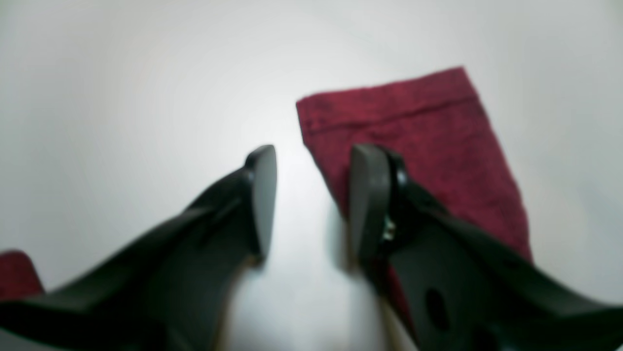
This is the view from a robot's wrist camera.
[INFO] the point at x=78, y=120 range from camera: 0.13 m
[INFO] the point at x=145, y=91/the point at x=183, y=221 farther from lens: the point at x=145, y=91
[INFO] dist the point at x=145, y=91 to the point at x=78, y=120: 0.03 m
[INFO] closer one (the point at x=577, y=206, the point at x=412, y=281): the point at x=412, y=281
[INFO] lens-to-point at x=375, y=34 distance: 0.16 m
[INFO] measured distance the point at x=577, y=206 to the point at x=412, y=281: 0.13 m
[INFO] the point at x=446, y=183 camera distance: 0.13 m
